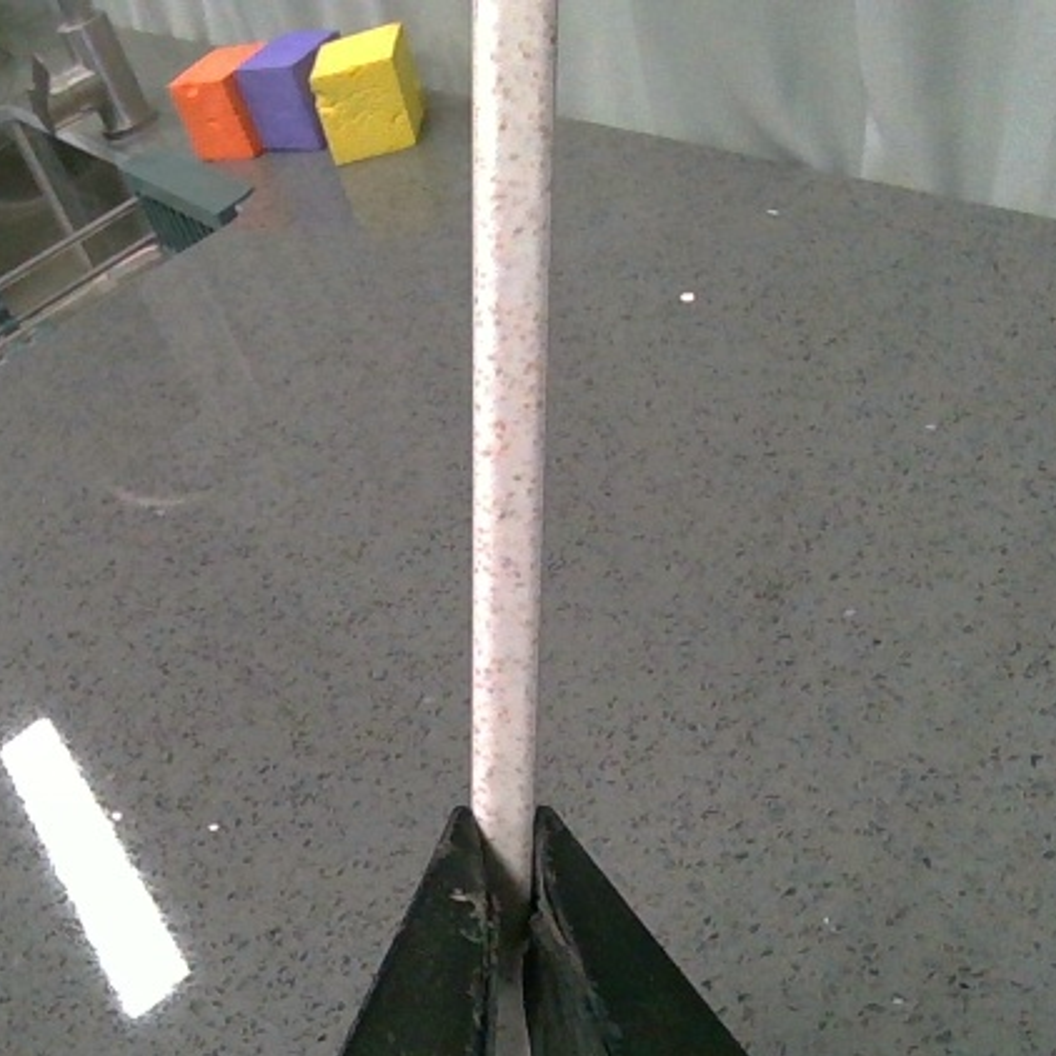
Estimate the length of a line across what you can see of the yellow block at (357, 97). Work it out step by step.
Physical size ≈ 7.1 cm
Opposite edges: (317, 109), (416, 80)
Apparent size = √((416 - 317)² + (109 - 80)²) = 103 px
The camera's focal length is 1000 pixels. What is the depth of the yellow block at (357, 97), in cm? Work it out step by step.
Depth = focal length × physical size / apparent size = 1000 × 7.1 / 103 = 68.9 cm
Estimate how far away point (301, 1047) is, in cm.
28.2
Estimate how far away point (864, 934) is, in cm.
25.6
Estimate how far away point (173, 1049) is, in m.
0.293
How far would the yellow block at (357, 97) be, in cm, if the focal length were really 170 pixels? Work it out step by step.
Depth = focal length × physical size / apparent size = 170 × 7.1 / 103 = 11.7 cm
